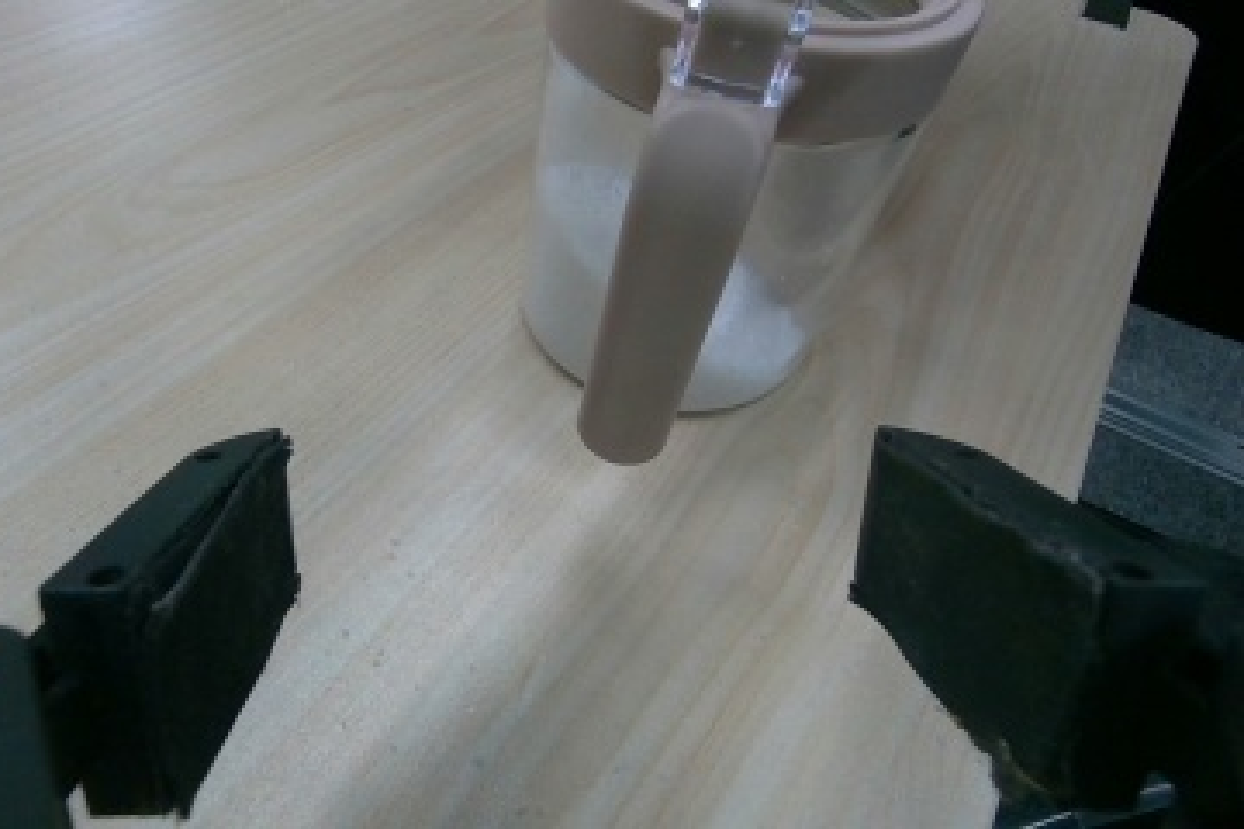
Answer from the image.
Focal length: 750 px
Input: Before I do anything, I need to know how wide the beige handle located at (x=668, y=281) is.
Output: 1.8 cm
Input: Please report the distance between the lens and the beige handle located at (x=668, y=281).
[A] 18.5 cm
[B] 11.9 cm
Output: B
